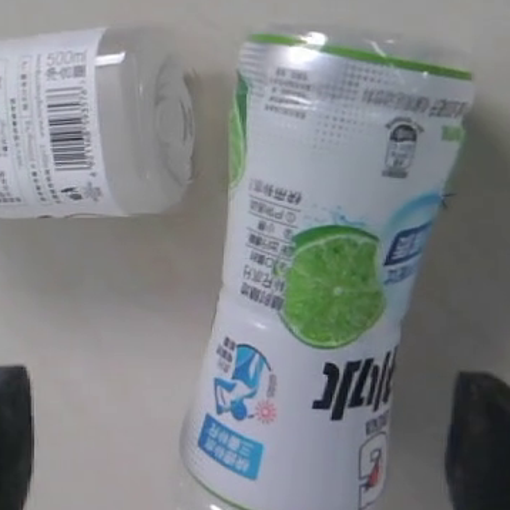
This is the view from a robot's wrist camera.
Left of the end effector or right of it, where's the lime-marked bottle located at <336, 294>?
Right.
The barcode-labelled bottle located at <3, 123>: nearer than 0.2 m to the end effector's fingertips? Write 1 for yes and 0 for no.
1
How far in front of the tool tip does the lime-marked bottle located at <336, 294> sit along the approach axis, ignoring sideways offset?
Approximately 0.075 m.
